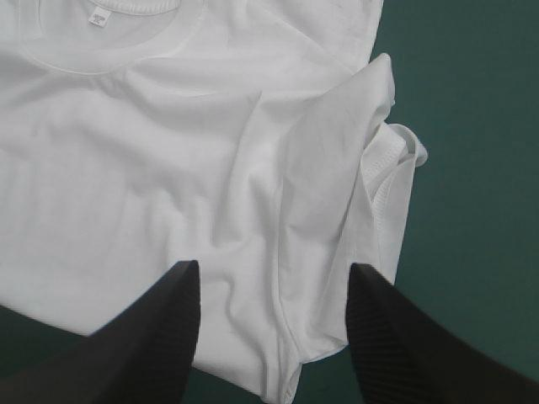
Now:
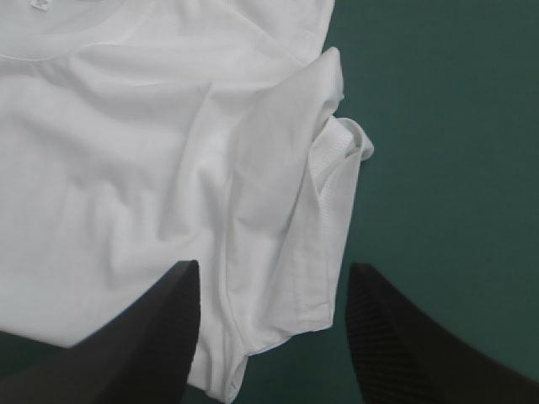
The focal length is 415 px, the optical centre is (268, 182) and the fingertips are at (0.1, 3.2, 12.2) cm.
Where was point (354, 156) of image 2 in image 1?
[408, 162]
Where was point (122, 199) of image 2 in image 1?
[177, 205]
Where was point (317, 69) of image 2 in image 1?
[368, 76]
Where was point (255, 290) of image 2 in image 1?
[308, 298]
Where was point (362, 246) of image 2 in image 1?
[417, 253]
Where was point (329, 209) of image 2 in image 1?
[382, 216]
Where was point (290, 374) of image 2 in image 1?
[346, 383]
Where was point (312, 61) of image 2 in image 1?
[362, 68]
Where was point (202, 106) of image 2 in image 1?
[252, 115]
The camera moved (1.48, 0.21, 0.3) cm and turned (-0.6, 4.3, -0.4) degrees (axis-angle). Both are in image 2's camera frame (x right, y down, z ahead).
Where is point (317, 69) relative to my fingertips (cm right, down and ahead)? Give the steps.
In image 1: (368, 76)
Lens distortion: small, but there's too little parallax to triangulate reliably
Depth ≈ 30.8 cm
Right of the camera = (x − centre x) × depth / focal length = (317 − 268) × 30.8 / 415 = 3.6 cm
Down from the camera = (y − centre y) × depth / focal length = (69 − 182) × 30.8 / 415 = -8.4 cm
Offset = (right, down, depth) − fingertips = (3.6, -8.4, 30.8) − (0.1, 3.2, 12.2) = (3.5, -11.6, 18.6) cm
Is that point where the fingertips would close? no
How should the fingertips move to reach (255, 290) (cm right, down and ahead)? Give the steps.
In image 1: (308, 298)
Lens distortion: small
With the camera's turn undone = (308, 298) rotated by (0.6, -4.3, 0.4) degrees = (276, 293)
Parallax in x = 276 − 255 = 21 px
Pixels from centre = 276 − 268 = 8 px
Depth = (focal length × move right − pixels from centre × move ahead) / parallax = (415 × 1.48 − 8 × 0.3) / 21 = (614.2 − 2.4) / 21 = 611.8 / 21 = 29.1 cm
Right of the camera = (x − centre x) × depth / focal length = (255 − 268) × 29.1 / 415 = -0.9 cm
Down from the camera = (y − centre y) × depth / focal length = (290 − 182) × 29.1 / 415 = 7.6 cm
Offset = (right, down, depth) − fingertips = (-0.9, 7.6, 29.1) − (0.1, 3.2, 12.2) = (-1.0, 4.4, 16.9) cm
Is that point where the fingertips would close? no
